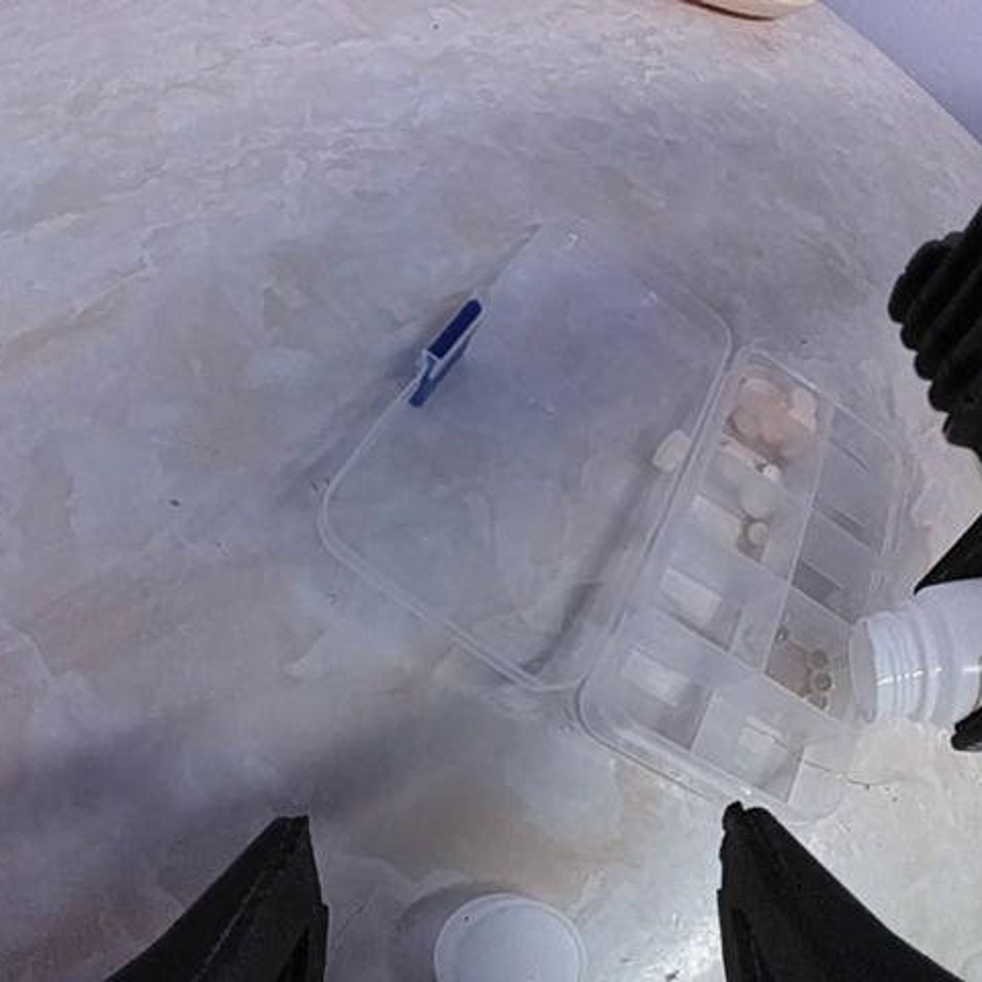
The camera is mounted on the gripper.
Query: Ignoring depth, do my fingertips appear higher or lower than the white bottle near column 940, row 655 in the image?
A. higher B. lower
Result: B. lower
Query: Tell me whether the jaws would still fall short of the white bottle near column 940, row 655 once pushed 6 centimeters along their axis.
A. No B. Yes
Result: A. No
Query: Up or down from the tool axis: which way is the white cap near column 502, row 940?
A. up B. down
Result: B. down
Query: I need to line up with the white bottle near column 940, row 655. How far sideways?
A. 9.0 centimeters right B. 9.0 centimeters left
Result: A. 9.0 centimeters right
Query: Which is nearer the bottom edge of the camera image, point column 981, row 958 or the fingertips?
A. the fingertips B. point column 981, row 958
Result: B. point column 981, row 958
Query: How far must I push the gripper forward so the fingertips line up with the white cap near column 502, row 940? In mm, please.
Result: 14 millimeters
